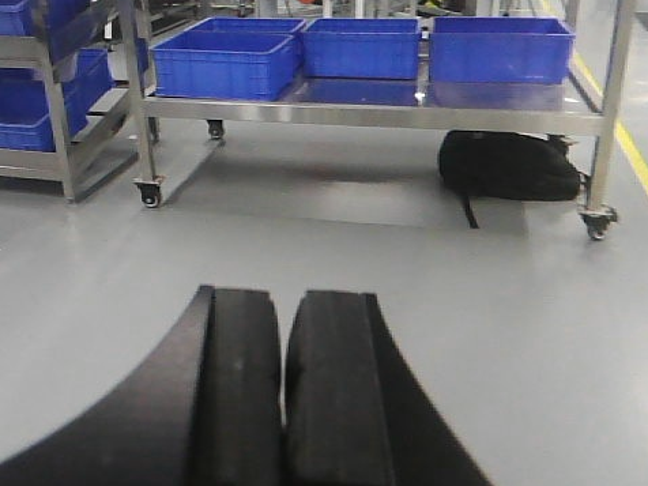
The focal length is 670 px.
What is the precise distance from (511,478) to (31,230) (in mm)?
1540

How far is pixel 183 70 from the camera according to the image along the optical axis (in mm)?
2058

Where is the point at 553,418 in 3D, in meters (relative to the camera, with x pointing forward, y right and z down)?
(1.418, 0.448, 0.343)

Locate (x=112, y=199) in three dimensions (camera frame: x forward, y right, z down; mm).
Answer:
(2258, -725, -147)

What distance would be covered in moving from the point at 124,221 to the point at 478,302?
1104mm

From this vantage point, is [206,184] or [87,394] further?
[206,184]

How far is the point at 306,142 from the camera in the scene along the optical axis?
8.969 feet

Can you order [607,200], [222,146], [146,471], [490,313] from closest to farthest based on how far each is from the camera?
1. [146,471]
2. [490,313]
3. [607,200]
4. [222,146]

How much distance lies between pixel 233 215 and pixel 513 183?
3.042ft

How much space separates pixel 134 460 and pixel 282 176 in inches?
93.49

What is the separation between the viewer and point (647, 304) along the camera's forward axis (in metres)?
1.773

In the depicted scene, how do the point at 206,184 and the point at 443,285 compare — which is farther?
the point at 206,184

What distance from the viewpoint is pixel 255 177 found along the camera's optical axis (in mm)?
2427

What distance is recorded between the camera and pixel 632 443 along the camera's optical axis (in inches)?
53.96

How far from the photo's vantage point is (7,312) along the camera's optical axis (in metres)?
1.682

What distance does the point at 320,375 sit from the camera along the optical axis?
0.305 ft

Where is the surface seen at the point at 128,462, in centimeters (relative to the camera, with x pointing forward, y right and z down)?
(7.0, -2.0, 2.3)

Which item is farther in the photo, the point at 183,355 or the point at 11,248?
the point at 11,248

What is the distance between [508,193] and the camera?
2.287m

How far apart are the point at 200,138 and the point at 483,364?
5.395ft

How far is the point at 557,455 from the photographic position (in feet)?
4.381

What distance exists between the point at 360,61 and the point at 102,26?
98.1cm

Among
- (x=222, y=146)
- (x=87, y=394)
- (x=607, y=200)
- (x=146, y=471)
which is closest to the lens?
(x=146, y=471)
